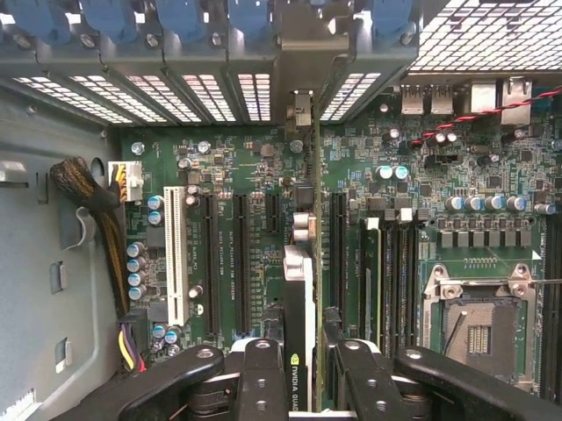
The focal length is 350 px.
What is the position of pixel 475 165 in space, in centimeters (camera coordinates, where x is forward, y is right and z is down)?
(22.4, 12.7, -3.2)

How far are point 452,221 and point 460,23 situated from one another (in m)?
0.130

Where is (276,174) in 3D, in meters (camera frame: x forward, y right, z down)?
(0.222, -0.003, -0.026)

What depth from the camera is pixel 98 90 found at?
0.140 meters

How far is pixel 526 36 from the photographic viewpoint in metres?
0.143

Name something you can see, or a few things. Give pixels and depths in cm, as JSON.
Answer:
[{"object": "motherboard", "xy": [236, 174], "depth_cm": 22.1}]

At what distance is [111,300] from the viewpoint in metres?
0.215

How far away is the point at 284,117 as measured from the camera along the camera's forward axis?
19.8 cm

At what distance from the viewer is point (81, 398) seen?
18.1 centimetres

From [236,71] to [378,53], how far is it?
4.8 centimetres

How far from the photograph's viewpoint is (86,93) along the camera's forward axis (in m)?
0.143

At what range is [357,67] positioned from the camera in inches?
4.69

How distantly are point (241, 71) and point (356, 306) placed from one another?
16.6 cm

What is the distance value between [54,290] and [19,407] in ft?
0.158

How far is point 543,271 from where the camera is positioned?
22.9 centimetres

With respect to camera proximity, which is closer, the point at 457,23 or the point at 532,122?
the point at 457,23

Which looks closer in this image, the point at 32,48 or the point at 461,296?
the point at 32,48

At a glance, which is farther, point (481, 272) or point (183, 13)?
point (481, 272)
